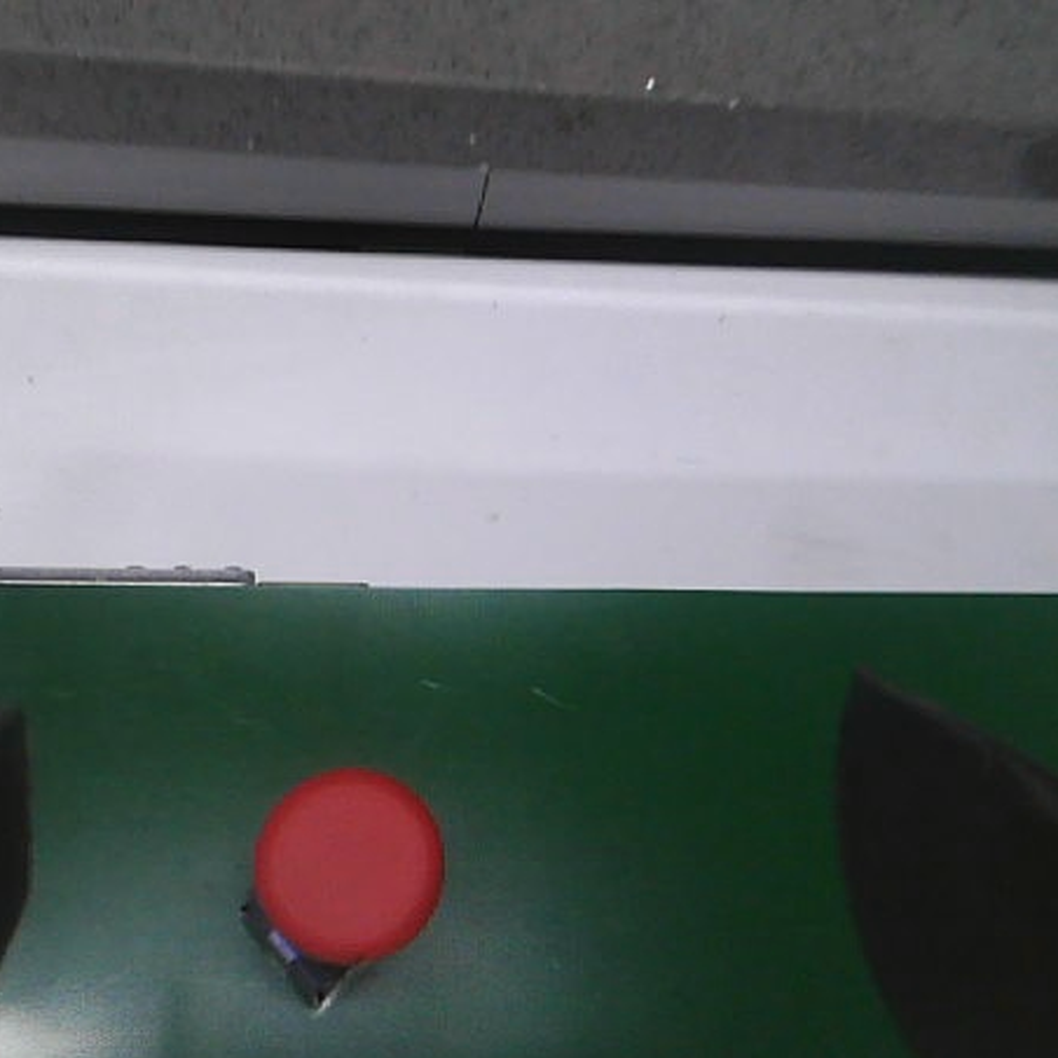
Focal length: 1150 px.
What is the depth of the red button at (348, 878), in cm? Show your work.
Real size: about 3.6 cm
Edges: (286, 796), (402, 949)
Size in pixels = sqrt((402 - 286)^2 + (949 - 796)^2) = 192 px
Distance = focal length * real size / size in pixels = 1150 * 3.6 / 192 = 21.6 cm
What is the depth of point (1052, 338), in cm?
49.7
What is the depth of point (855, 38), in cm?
42.1
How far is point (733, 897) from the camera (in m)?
0.311
